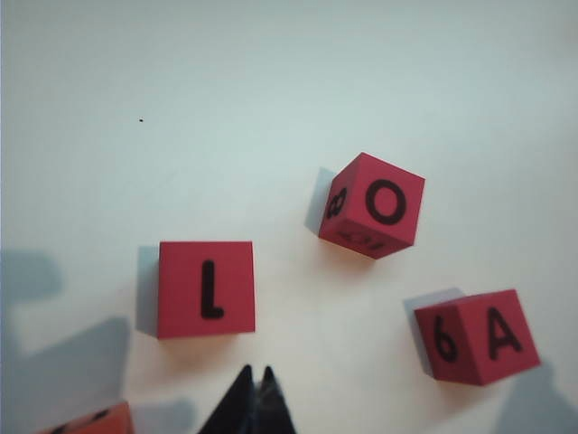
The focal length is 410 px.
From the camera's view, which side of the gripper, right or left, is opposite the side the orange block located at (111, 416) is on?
Right.
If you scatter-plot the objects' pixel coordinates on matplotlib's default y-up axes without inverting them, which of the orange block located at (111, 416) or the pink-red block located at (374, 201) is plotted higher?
The orange block.
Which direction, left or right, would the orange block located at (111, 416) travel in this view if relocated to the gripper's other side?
Right.
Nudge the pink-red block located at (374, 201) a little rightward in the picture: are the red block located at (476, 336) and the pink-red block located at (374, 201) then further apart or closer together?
Closer together.
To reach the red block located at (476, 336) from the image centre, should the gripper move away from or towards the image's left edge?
Away from.
